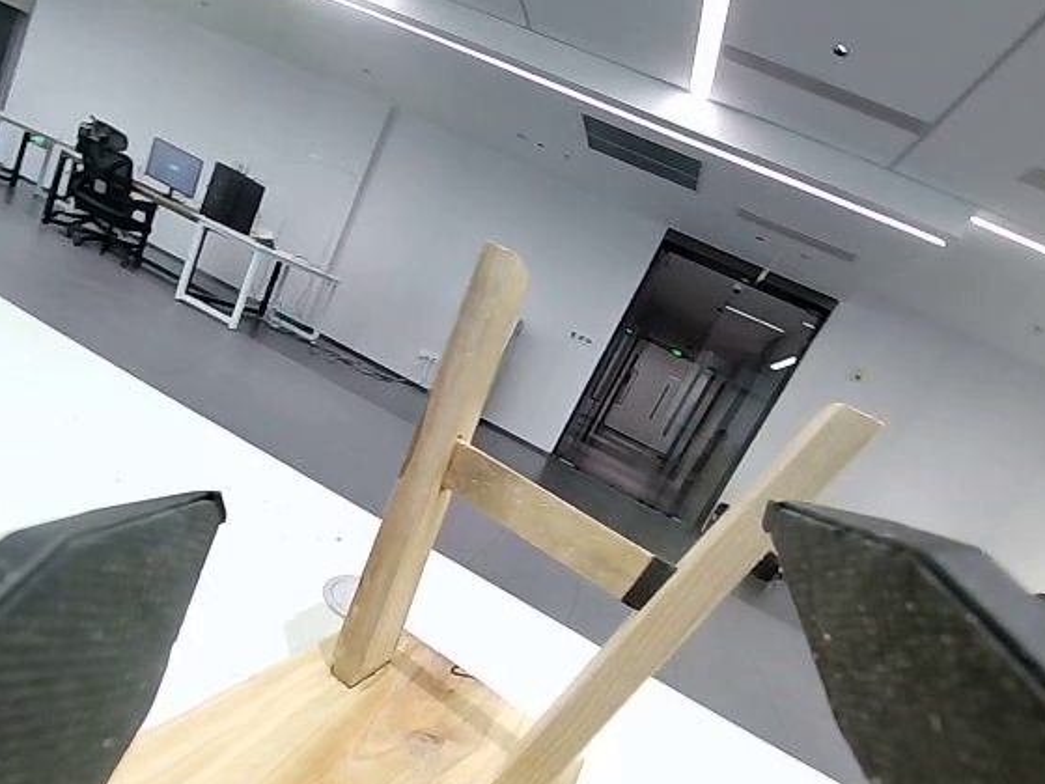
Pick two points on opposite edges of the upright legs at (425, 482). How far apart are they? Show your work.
True size ≈ 20.8 cm
Endpoints: (350, 685), (512, 252)
Size in the image = √((512 - 350)² + (685 - 252)²) = 462 px
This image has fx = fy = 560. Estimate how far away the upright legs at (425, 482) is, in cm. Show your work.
Distance = focal length · true size / size in the image = 560 · 20.8 / 462 = 25.2 cm
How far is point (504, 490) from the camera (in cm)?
25.9
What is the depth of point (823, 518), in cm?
8.1
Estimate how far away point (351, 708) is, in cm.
24.7
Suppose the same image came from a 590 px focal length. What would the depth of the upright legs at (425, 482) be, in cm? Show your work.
Distance = focal length · true size / size in the image = 590 · 20.8 / 462 = 26.6 cm
